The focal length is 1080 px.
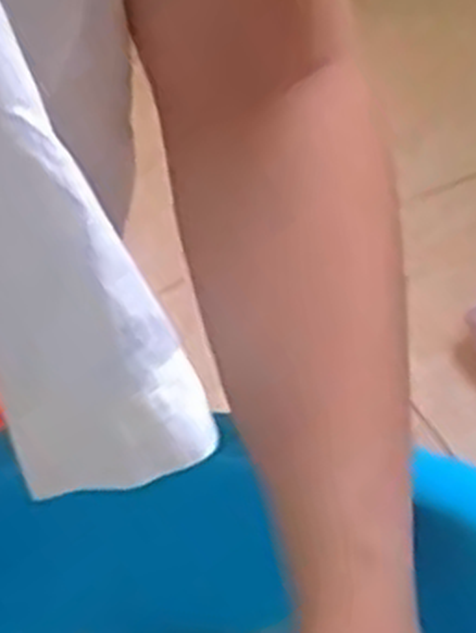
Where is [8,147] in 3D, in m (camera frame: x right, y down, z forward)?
(-0.052, -0.038, 0.262)

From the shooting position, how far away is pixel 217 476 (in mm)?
480

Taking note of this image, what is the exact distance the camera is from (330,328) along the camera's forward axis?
35.4 centimetres

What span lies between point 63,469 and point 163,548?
0.569ft

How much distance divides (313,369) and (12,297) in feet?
0.34

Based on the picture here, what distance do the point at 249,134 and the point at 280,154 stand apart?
0.01m

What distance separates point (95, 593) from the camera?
1.578ft

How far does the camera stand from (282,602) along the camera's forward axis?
459 mm

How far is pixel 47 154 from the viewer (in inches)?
10.39

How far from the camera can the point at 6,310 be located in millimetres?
304

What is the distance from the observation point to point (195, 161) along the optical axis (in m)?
0.36

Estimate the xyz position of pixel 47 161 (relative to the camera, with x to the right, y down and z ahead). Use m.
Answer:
(-0.044, -0.035, 0.265)

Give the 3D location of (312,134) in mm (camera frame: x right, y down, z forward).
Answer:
(24, -56, 344)

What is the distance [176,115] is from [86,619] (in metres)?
0.23

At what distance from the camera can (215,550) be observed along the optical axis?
1.552 ft

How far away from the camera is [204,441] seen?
1.018 ft

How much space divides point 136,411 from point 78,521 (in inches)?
7.95
